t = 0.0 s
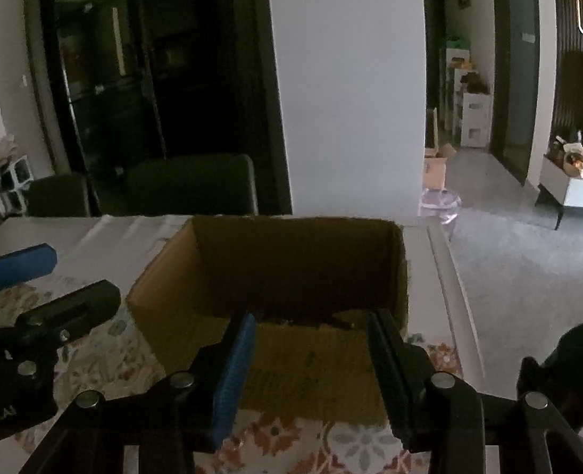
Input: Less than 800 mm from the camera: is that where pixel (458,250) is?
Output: no
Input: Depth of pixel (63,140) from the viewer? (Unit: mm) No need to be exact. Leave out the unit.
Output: 1676
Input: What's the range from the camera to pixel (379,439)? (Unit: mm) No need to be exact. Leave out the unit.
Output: 269
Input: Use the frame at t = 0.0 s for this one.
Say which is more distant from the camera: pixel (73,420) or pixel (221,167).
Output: pixel (221,167)
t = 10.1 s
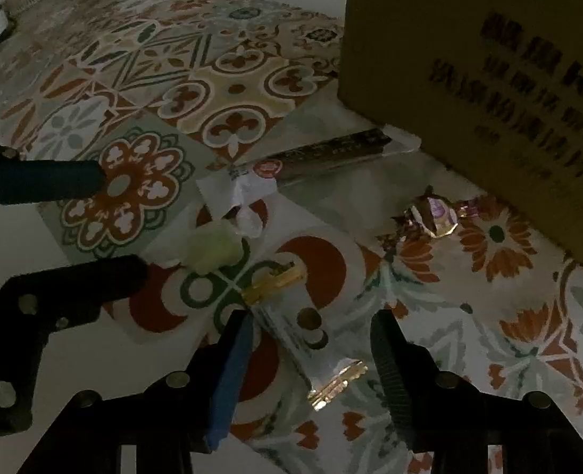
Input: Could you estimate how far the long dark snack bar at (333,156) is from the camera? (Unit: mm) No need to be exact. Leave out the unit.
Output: 152
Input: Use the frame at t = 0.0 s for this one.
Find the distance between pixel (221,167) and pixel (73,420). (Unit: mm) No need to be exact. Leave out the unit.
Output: 699
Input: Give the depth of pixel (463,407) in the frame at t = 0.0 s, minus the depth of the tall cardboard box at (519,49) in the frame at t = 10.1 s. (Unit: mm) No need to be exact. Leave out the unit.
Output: -27
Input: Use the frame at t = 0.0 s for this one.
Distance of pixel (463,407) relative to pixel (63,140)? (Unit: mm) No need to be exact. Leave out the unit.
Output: 2308
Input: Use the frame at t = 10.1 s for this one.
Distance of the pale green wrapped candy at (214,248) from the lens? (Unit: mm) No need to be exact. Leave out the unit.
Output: 138
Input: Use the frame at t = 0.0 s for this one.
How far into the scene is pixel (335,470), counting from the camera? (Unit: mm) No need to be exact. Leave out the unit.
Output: 248
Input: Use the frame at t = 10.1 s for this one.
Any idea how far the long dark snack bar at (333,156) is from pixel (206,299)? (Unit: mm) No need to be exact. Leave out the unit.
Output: 88
